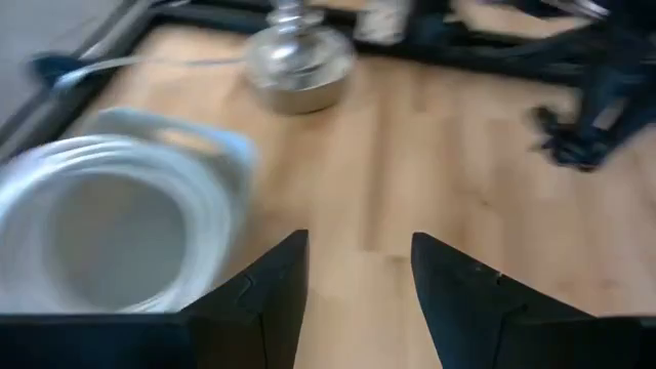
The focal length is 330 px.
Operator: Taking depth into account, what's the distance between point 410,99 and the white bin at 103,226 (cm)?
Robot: The distance is about 33.5 cm.
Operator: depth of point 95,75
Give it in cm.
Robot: 37.4 cm or so.
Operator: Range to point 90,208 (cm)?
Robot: That's 25.8 cm.
